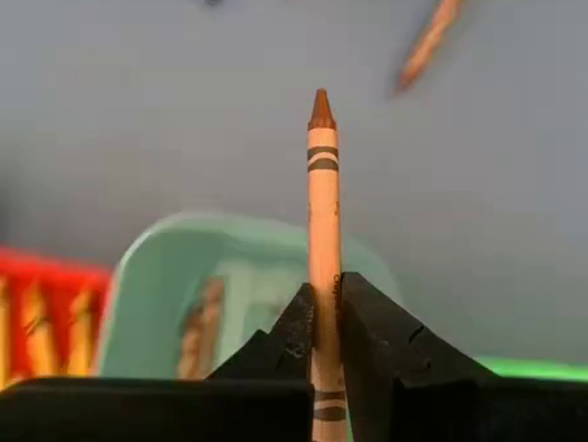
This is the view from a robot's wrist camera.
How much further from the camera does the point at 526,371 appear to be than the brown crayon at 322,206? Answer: 4.5 cm
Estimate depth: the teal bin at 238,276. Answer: 20.8 cm
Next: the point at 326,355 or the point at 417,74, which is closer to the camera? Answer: the point at 326,355
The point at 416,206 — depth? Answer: 20.9 cm
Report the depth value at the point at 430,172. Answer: 21.0 cm
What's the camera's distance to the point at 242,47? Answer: 22.7 cm
